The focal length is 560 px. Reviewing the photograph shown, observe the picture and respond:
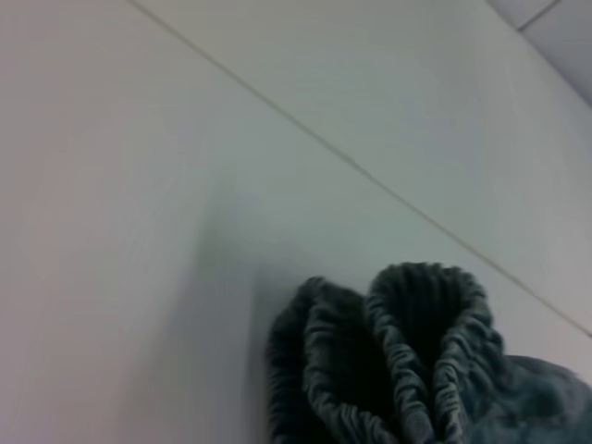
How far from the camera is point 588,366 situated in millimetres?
416

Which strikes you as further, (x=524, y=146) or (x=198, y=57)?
(x=524, y=146)

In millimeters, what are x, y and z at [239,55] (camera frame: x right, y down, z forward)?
(-27, -91, 306)

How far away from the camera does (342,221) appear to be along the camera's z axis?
0.969 ft

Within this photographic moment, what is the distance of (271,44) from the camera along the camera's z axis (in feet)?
1.103

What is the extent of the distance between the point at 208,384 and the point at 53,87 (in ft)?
0.401

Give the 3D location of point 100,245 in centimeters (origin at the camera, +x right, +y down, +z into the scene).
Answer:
(-6.4, 0.7, 19.1)

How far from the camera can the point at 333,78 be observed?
1.213ft

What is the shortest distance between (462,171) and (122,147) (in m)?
0.298

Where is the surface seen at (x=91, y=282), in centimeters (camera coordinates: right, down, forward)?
(-6.4, 1.9, 18.2)

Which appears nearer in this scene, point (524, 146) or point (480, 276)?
point (480, 276)

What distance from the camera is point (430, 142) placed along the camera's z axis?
1.397 feet

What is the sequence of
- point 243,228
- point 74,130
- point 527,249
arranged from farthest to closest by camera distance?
point 527,249, point 243,228, point 74,130

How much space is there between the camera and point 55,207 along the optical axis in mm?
186

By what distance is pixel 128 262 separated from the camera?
195mm

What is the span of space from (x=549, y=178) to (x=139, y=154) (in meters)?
0.495

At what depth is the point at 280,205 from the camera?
0.266m

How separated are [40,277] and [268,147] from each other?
14.0cm

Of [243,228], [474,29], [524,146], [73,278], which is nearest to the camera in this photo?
[73,278]

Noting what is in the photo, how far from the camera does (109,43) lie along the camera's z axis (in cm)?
24.3

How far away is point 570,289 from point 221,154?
1.143 ft

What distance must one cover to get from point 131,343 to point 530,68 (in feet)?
2.522

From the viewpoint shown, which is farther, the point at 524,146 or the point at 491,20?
the point at 491,20
